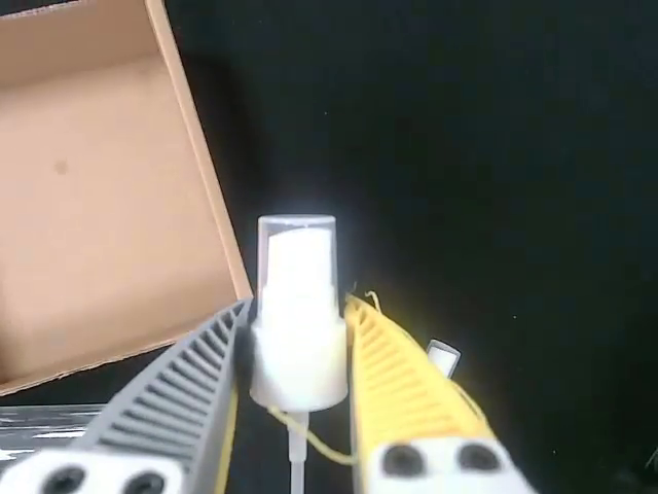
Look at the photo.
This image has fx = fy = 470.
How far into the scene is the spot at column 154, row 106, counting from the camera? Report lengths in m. 0.276
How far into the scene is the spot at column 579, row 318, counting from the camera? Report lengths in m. 0.281
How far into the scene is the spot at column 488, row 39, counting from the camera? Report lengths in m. 0.296
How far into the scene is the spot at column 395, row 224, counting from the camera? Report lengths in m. 0.276
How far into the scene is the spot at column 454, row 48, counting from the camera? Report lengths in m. 0.293
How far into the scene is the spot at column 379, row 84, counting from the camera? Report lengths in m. 0.286
